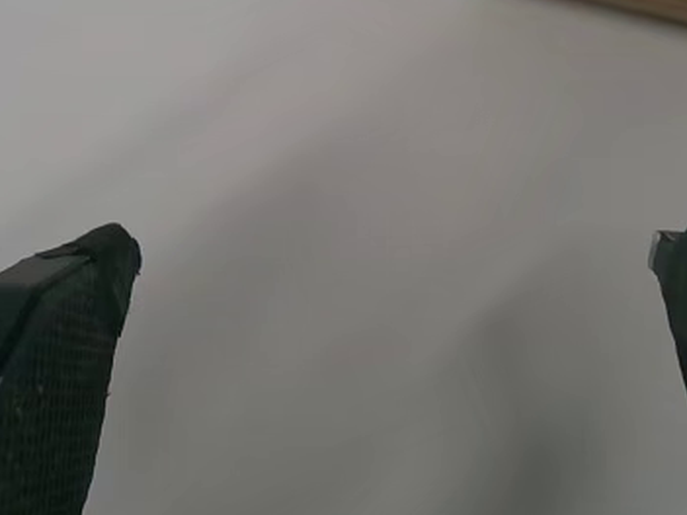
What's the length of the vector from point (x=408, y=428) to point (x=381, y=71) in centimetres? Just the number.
7.1

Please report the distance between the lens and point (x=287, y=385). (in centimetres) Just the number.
12.8

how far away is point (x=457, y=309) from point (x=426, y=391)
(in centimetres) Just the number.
1.5

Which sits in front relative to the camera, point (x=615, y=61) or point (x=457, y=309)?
point (x=457, y=309)

